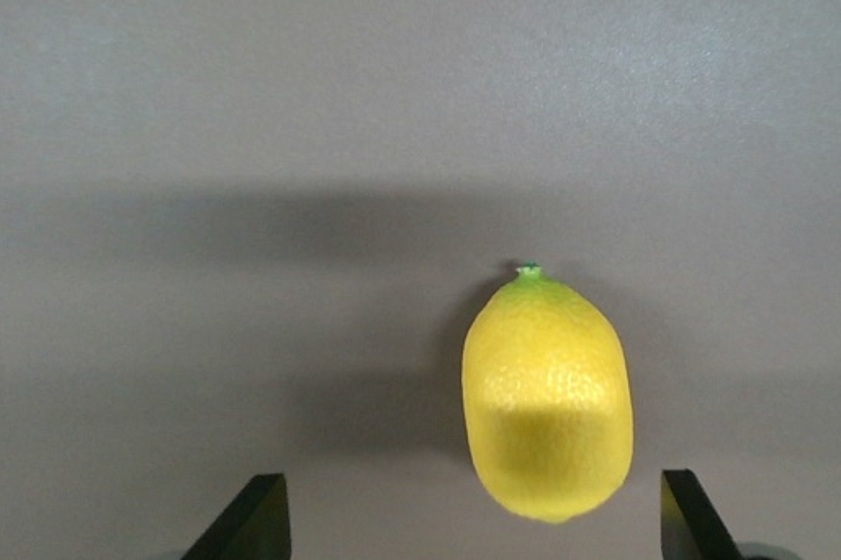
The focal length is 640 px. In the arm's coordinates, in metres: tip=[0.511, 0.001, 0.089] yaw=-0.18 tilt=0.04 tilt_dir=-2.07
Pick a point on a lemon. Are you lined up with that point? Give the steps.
Lemon: at (547, 395)
Where the gripper would land: (483, 418)
Error right in the picture: about 0.019 m
Error up in the picture: about 0.011 m
Picture right, in the arm's axes = (cos(yaw), sin(yaw)) = (cos(-0.18), sin(-0.18)) = (0.984, -0.179)
Picture up, in the arm's axes = (-sin(yaw), cos(yaw)) = (0.179, 0.984)
Move = error right * picture right + error up * picture up = 0.019 * (0.984, -0.179) + 0.011 * (0.179, 0.984) = (0.021, 0.007) m
Goal = tip + move = (0.511, 0.001) + (0.021, 0.007) = (0.532, 0.008) m
Distance to move = sqrt(0.021^2 + 0.007^2) = 0.022 m
Lined up (within 0.02 m)? 0.022 >= 0.02, so no
